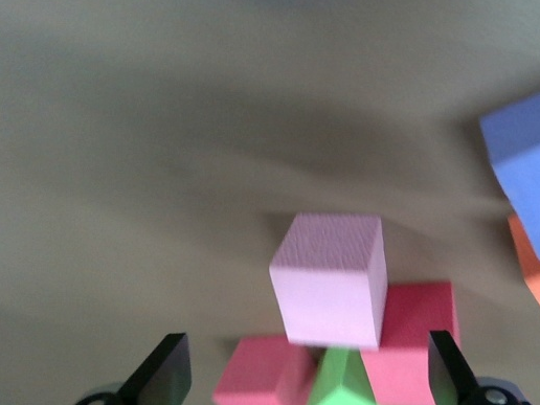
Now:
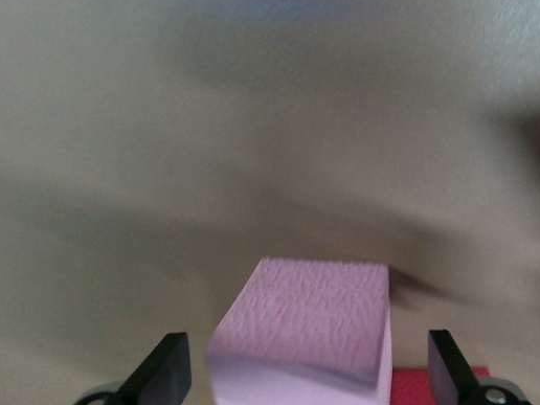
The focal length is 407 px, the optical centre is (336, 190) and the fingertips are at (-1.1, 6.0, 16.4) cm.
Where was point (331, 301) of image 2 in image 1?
[343, 239]
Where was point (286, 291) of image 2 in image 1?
[314, 233]
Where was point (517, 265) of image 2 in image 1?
[462, 212]
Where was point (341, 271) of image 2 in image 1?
[350, 221]
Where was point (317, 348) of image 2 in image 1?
[334, 264]
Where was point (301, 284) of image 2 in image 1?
[324, 229]
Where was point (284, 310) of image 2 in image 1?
[314, 244]
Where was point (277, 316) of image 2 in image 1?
[310, 248]
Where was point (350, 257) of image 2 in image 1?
[354, 212]
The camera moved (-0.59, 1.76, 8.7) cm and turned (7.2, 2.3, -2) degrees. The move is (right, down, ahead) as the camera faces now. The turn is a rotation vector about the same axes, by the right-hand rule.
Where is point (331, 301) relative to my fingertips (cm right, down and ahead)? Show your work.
Same point in image 1: (343, 239)
Lens distortion: small
Corrected for the turn = (343, 239) rotated by (-7.2, -2.3, 2) degrees = (324, 292)
Parallax in y = 292 - 301 = -9 px, too small to triangulate
Depth ≈ 15.4 cm
Right of the camera = (x - centre x) · depth / focal length = (331 - 336) · 15.4 / 407 = -0.2 cm
Down from the camera = (y - centre y) · depth / focal length = (301 - 190) · 15.4 / 407 = 4.2 cm
Offset = (right, down, depth) - fingertips = (-0.2, 4.2, 15.4) - (-1.1, 6.0, 16.4) = (0.9, -1.8, -1.0) cm
Between the fingers? no
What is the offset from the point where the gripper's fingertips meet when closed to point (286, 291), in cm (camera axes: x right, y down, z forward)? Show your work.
Same point in image 1: (314, 233)
Lens distortion: small
Corrected for the turn = (314, 233) rotated by (-7.2, -2.3, 2) degrees = (294, 285)
Parallax in x = 294 - 286 = 8 px, too small to triangulate
Depth ≈ 16.2 cm
Right of the camera = (x - centre x) · depth / focal length = (286 - 336) · 16.2 / 407 = -2.0 cm
Down from the camera = (y - centre y) · depth / focal length = (291 - 190) · 16.2 / 407 = 4.0 cm
Offset = (right, down, depth) - fingertips = (-2.0, 4.0, 16.2) - (-1.1, 6.0, 16.4) = (-0.9, -2.0, -0.2) cm
Between the fingers? no
